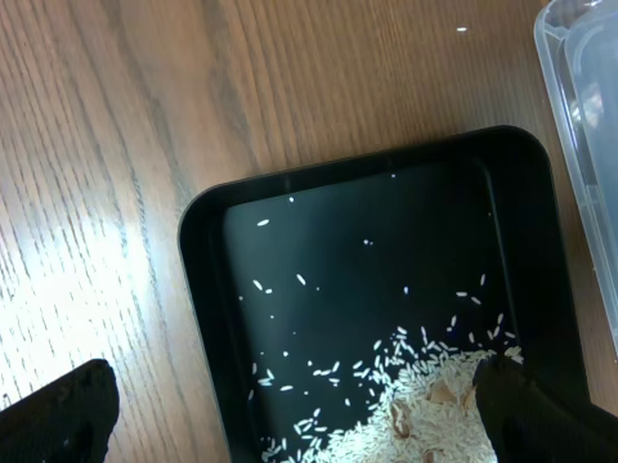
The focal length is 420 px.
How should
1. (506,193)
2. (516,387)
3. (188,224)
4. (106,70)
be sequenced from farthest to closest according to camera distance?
1. (506,193)
2. (106,70)
3. (188,224)
4. (516,387)

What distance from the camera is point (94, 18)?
21.9 centimetres

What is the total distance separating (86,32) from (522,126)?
252mm

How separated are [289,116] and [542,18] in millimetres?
162

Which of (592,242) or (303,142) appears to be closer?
(303,142)

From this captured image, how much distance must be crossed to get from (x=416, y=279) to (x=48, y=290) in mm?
206

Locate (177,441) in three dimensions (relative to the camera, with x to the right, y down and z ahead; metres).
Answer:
(-0.076, 0.120, 0.235)

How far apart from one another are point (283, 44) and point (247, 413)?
0.686 ft

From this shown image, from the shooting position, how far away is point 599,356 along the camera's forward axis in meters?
0.266

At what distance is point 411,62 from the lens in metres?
0.243

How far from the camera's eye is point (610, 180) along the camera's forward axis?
0.252 meters

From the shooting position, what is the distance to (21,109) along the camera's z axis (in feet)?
0.708

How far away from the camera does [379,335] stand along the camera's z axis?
0.244 metres

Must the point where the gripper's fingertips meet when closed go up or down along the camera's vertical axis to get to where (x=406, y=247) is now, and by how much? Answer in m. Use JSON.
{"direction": "up", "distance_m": 0.025}

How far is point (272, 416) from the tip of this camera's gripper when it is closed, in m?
0.161

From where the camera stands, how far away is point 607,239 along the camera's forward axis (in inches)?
10.19

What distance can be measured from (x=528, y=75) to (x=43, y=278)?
30.2 centimetres

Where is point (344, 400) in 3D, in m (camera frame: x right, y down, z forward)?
(0.020, 0.098, 0.243)

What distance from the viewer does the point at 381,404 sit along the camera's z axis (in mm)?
245

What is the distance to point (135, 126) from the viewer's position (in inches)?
8.82

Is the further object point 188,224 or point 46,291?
point 46,291

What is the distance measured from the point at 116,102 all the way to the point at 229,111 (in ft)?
0.200

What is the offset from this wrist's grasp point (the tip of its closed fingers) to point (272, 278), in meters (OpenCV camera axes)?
(-0.016, -0.008, 0.139)

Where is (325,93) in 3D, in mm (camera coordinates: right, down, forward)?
(9, -78, 237)

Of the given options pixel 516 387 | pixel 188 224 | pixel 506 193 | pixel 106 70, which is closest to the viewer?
pixel 516 387

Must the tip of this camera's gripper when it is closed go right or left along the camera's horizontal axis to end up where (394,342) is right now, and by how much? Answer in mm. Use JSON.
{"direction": "right", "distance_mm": 54}

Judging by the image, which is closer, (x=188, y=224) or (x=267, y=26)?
(x=188, y=224)
